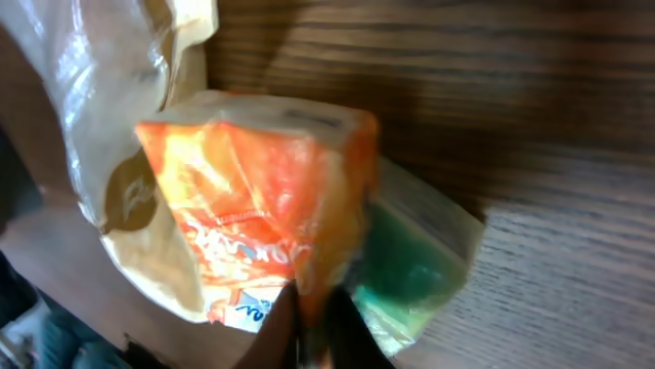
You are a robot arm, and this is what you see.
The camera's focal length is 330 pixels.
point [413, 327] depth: 98 millimeters
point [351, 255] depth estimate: 79 millimeters
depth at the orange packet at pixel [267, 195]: 71 millimeters
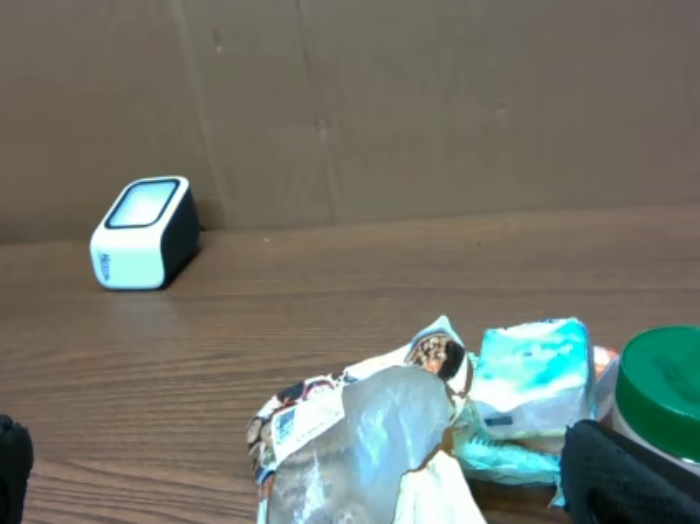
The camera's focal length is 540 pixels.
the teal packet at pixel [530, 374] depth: 256 millimeters
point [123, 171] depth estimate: 684 millimeters
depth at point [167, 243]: 554 millimeters
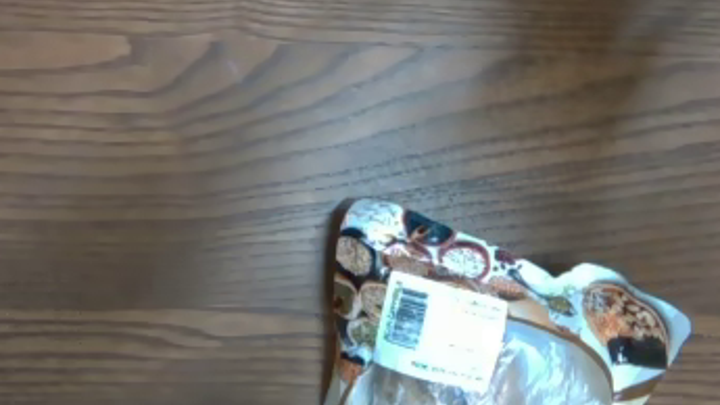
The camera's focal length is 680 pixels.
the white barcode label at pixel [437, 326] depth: 268 millimeters
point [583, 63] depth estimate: 328 millimeters
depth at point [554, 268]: 323 millimeters
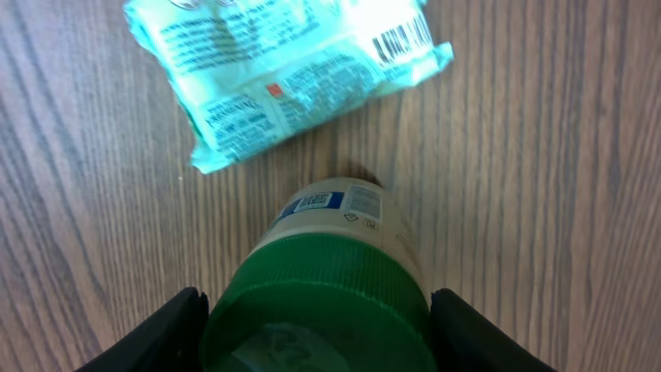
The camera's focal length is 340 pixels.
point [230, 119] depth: 126 millimeters
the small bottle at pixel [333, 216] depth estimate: 103 millimeters
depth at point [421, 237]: 182 millimeters
